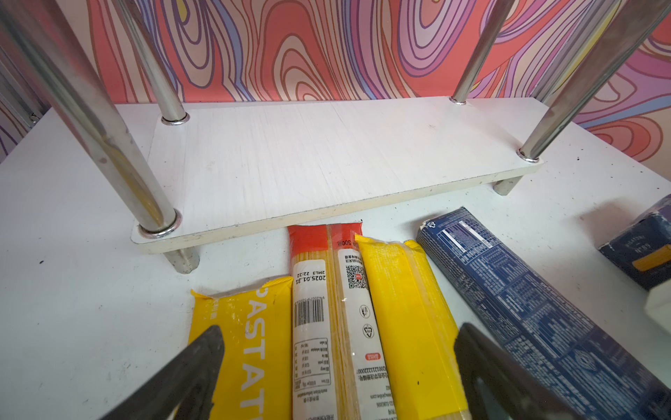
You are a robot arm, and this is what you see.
Question: What is the true 3D distance from the red-ended packet @ (315, 291) to the yellow packet @ (246, 327)? Reply in plain English.
Answer: Going straight from the red-ended packet @ (315, 291) to the yellow packet @ (246, 327) covers 6.2 cm.

Question: Report the point-to-point distance between point (226, 193) and point (195, 111). Reply in plain English.
Answer: From point (226, 193) to point (195, 111) it is 15.8 cm.

Question: Compared with the red-ended packet @ (315, 291), is point (201, 384) closer to the camera?
Answer: yes

Question: camera to the yellow packet @ (246, 327) distance pls
Reply in plain English.
Answer: Looking through the camera, the yellow packet @ (246, 327) is about 18.9 cm away.

Question: In this picture, how far from the camera is point (195, 111)? Reply in plain English.
Answer: The distance from the camera to point (195, 111) is 31.4 cm.

Question: What depth would a depth sensor at the camera report for point (279, 15)? Reply in plain English.
Answer: The photo places point (279, 15) at a depth of 43.4 cm.

Question: point (162, 221) vs point (293, 276), which is further away
Reply in plain English.
Answer: Measured from the camera, the farther of point (162, 221) and point (293, 276) is point (293, 276).

